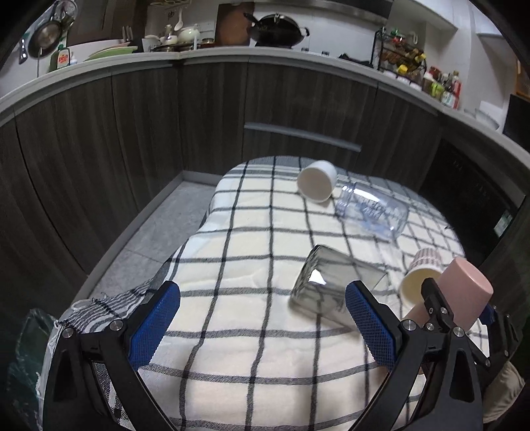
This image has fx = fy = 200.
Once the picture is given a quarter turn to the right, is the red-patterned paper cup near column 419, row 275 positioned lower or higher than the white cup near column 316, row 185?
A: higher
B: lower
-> B
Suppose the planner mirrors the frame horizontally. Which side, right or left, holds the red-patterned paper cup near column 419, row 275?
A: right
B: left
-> B
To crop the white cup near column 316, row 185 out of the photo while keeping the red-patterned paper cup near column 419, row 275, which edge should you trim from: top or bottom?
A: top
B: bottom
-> A
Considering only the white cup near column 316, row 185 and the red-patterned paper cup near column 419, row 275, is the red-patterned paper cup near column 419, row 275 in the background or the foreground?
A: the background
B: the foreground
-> B
